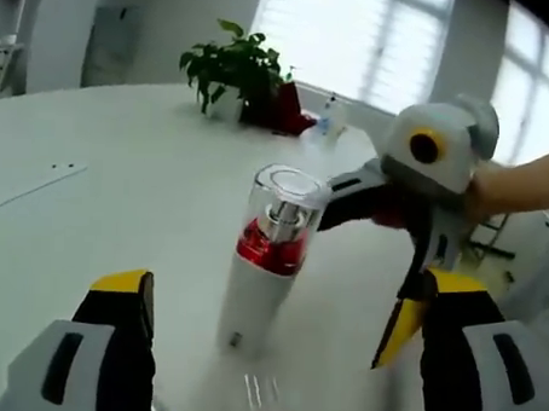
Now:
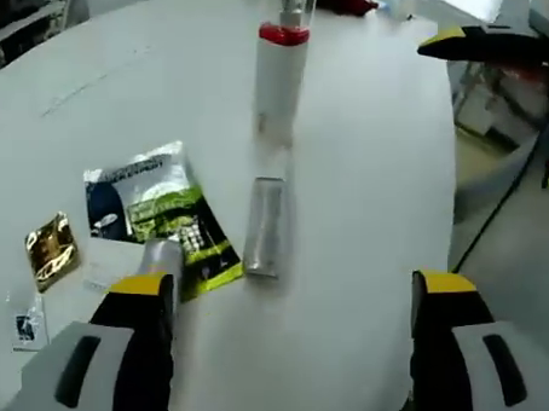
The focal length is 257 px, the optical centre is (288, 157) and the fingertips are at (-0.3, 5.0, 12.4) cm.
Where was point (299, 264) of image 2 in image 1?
out of view
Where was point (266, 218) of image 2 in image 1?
out of view
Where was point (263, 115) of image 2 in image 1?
[238, 334]
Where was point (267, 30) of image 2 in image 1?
[250, 247]
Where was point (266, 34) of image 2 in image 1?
[248, 252]
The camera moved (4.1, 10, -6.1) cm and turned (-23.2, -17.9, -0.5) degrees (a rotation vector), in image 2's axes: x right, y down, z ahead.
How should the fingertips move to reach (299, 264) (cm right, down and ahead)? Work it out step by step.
In image 1: out of view, so can't triangulate
Estimated depth ≈ 19.3 cm
Right of the camera ≈ 0.9 cm
Down from the camera ≈ 8.5 cm
From the fingertips = (right, down, depth) - fingertips = (0.9, 8.5, 19.3) - (-0.3, 5.0, 12.4) = (1.2, 3.5, 6.9) cm
Would the fingertips close on that exact spot? no
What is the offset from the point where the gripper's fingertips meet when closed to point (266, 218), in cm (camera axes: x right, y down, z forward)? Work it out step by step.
In image 1: out of view, so can't triangulate
Estimated depth ≈ 18.6 cm
Right of the camera = (x - centre x) · depth / focal length = (266 - 288) · 18.6 / 257 = -1.6 cm
Down from the camera = (y - centre y) · depth / focal length = (218 - 157) · 18.6 / 257 = 4.4 cm
From the fingertips = (right, down, depth) - fingertips = (-1.6, 4.4, 18.6) - (-0.3, 5.0, 12.4) = (-1.3, -0.6, 6.2) cm
Would the fingertips close on that exact spot? no
